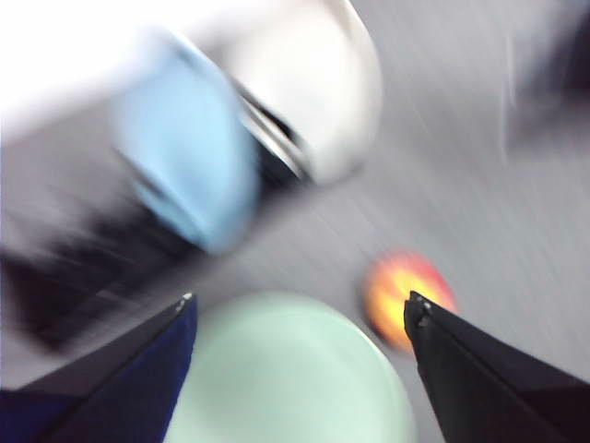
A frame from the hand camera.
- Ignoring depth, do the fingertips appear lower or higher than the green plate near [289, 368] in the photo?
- higher
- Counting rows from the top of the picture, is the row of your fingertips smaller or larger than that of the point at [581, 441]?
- smaller
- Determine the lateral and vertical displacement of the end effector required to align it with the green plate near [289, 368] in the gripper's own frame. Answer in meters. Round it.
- left 0.01 meters, then down 0.19 meters
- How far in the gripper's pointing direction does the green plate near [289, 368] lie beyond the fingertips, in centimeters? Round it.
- about 20 centimeters
